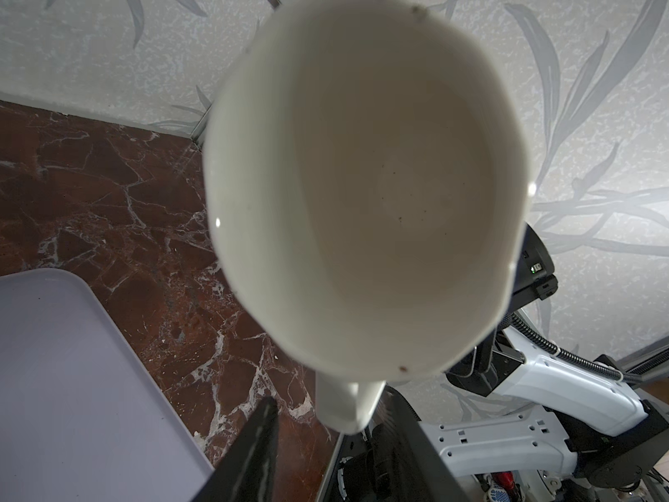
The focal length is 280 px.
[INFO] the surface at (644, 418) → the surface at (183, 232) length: 688 mm
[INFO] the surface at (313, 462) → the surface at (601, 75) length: 812 mm
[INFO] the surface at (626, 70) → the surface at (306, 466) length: 838 mm
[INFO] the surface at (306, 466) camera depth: 438 mm
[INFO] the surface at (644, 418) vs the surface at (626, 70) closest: The surface at (644, 418)
